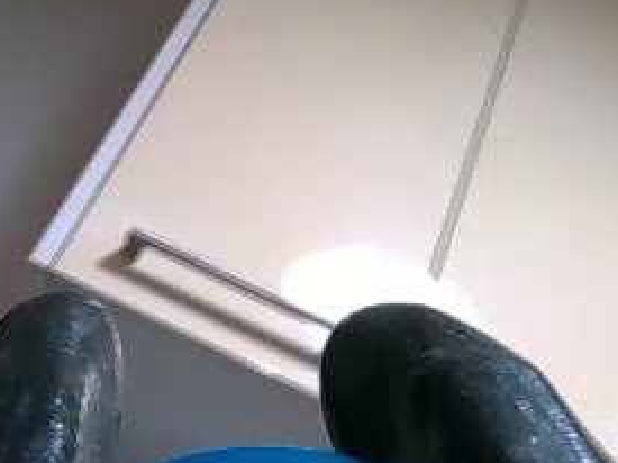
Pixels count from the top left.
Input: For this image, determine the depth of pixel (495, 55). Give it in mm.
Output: about 939 mm
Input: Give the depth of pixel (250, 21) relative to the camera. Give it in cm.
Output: about 88 cm
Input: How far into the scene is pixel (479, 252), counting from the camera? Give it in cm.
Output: about 81 cm
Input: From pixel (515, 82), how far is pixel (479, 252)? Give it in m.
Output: about 0.21 m
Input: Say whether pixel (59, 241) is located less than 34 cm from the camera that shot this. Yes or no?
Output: no
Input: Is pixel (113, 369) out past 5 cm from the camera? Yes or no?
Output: yes
